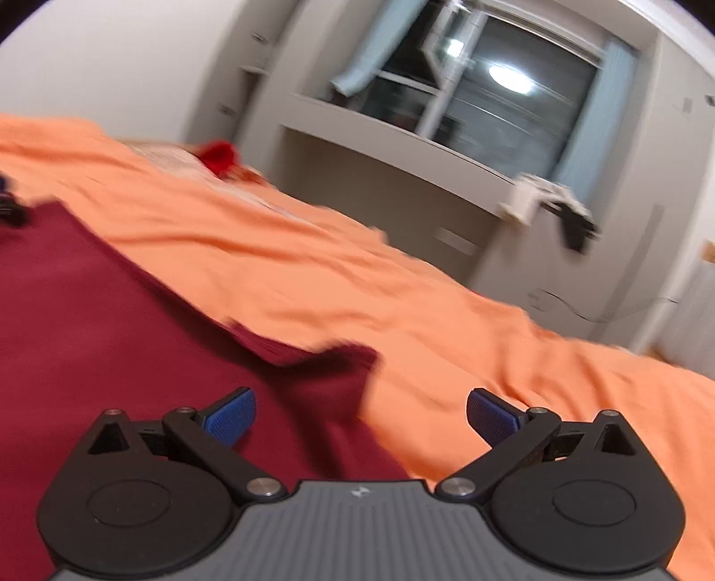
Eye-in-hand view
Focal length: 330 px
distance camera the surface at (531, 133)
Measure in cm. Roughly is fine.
194 cm.
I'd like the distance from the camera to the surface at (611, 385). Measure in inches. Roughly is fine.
12 in.
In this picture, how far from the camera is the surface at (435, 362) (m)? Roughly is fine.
0.31 m.
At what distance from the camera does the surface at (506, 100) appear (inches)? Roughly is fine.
75 in.
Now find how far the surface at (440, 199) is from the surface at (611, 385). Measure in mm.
1895 mm.
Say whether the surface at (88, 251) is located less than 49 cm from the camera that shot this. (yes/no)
Yes.
